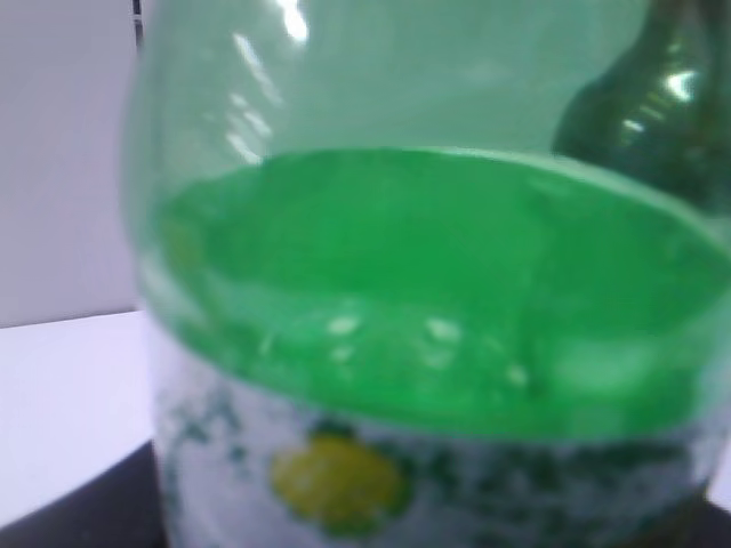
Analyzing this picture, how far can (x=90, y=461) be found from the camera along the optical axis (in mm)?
199

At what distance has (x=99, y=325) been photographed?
0.853 ft

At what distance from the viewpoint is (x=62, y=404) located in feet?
0.713

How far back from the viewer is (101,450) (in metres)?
0.204

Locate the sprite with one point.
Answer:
(434, 285)

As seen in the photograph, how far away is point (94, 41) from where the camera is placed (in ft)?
0.825

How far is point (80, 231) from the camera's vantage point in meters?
0.292

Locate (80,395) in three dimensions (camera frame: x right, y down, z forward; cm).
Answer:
(-11.4, 5.5, 22.3)

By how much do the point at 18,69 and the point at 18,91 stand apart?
0.033 feet

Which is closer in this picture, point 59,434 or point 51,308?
point 59,434

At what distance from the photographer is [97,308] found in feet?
1.004

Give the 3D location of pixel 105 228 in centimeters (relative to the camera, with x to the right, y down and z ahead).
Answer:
(-13.8, -1.4, 29.6)

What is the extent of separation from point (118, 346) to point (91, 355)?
0.011 metres

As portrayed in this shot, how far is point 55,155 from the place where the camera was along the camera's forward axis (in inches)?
10.64

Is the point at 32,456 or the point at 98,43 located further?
the point at 98,43

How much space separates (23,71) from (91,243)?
9.0 centimetres

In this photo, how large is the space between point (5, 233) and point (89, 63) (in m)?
0.095
